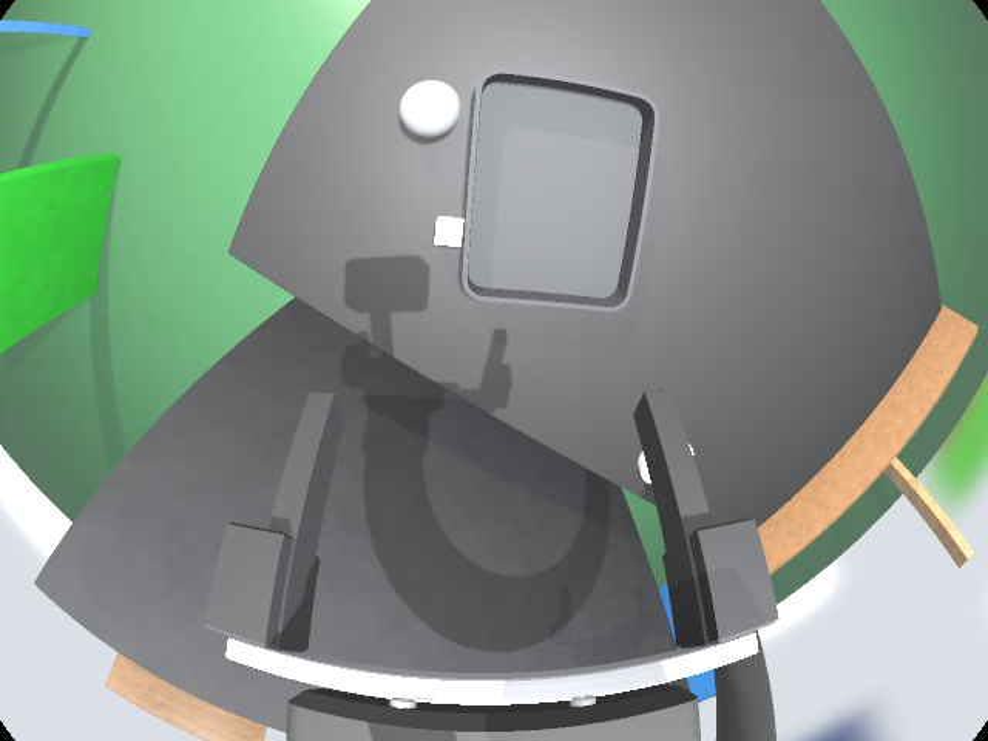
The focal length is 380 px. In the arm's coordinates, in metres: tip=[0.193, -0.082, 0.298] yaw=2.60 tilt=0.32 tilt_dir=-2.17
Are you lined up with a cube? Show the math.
Cube: pixel (450, 230)
Going straight down, the gripper lands at: (483, 246)
Error right in the picture ≈ -0.032 m
Error up in the picture ≈ 0.020 m
Picture right, in the arm's axes = (cos(yaw), sin(yaw)) = (cos(2.60), sin(2.60)) = (-0.857, 0.516)
Picture up, in the arm's axes = (-sin(yaw), cos(yaw)) = (-0.516, -0.857)
Move = error right * picture right + error up * picture up = -0.032 * (-0.857, 0.516) + 0.020 * (-0.516, -0.857) = (0.017, -0.034) m
Target = tip + move = (0.193, -0.082) + (0.017, -0.034) = (0.210, -0.116) m
Length of the move = sqrt(0.017^2 + (-0.034)^2) = 0.038 m
Lined up (within 0.02 m)? 0.038 >= 0.02, so no
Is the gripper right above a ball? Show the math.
Ball: pixel (429, 108)
Going straight down, the gripper lands at: (483, 246)
Error right in the picture ≈ -0.045 m
Error up in the picture ≈ 0.136 m
Picture right, in the arm's axes = (cos(yaw), sin(yaw)) = (cos(2.60), sin(2.60)) = (-0.857, 0.516)
Picture up, in the arm's axes = (-sin(yaw), cos(yaw)) = (-0.516, -0.857)
Move = error right * picture right + error up * picture up = -0.045 * (-0.857, 0.516) + 0.136 * (-0.516, -0.857) = (-0.032, -0.140) m
Target = tip + move = (0.193, -0.082) + (-0.032, -0.140) = (0.161, -0.222) m
Length of the move = sqrt((-0.032)^2 + (-0.140)^2) = 0.144 m
Lined up (within 0.02 m)? 0.144 >= 0.02, so no
